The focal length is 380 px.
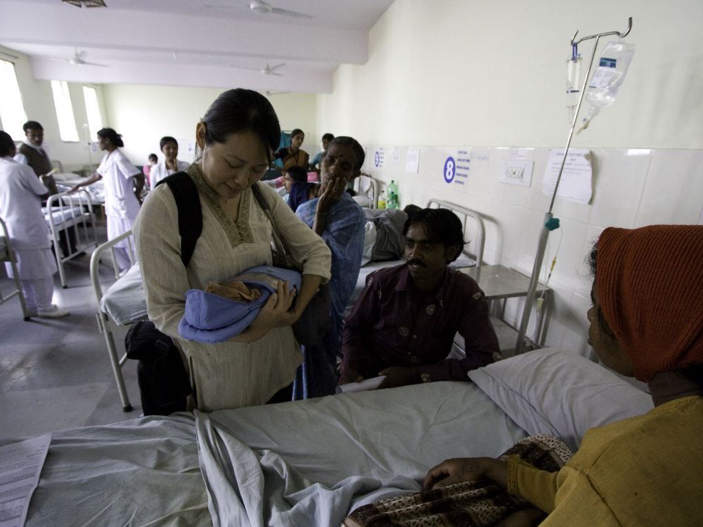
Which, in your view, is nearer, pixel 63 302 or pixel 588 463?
pixel 588 463

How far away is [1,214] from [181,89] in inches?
339

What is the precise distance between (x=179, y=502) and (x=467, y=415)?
3.25 ft

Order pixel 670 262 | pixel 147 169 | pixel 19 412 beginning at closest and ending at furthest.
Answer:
pixel 670 262 → pixel 19 412 → pixel 147 169

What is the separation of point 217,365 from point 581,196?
76.1 inches

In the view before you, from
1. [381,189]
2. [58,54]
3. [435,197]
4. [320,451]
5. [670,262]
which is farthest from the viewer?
[58,54]

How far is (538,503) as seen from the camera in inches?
33.7

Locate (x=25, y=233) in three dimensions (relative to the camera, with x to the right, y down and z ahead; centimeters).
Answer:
(-303, -28, 355)

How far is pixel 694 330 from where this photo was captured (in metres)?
0.65

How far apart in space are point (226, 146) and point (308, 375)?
43.2 inches

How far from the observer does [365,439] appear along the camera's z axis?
1.28m

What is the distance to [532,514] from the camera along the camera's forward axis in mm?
924

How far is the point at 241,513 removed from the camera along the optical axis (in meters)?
0.95

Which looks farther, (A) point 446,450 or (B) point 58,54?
(B) point 58,54

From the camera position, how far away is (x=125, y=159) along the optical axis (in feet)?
13.7

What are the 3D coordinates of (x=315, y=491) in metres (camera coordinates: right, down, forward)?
(-0.09, 0.60, 1.00)

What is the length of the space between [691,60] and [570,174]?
2.18 feet

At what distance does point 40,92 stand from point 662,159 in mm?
11016

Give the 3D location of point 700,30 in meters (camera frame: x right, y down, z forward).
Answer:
(1.34, -0.89, 1.41)

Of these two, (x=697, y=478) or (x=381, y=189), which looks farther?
(x=381, y=189)

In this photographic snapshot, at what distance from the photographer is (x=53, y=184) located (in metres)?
4.95

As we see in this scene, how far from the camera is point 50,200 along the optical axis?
424 centimetres

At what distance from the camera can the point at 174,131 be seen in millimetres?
10954
